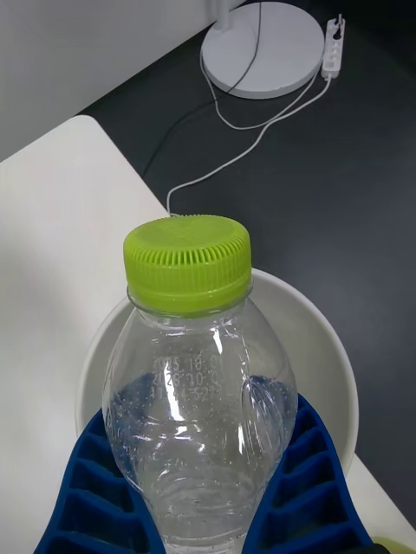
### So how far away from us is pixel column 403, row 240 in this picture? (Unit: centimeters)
124.5 centimeters

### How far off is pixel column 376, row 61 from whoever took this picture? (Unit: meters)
1.534 meters

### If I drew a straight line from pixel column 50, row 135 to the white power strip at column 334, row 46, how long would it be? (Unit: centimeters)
146.9 centimeters

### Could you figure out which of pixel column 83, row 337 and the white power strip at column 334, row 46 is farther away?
The white power strip at column 334, row 46

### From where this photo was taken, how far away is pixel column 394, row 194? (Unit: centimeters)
130.9 centimeters

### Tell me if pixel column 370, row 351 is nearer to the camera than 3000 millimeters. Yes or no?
Yes

